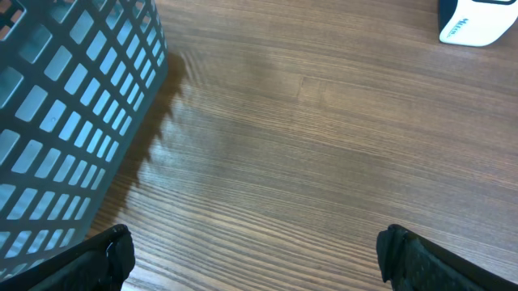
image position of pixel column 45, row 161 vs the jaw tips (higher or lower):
higher
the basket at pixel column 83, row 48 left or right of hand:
left
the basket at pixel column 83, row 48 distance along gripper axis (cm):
16.2
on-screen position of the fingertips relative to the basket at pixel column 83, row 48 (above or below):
below
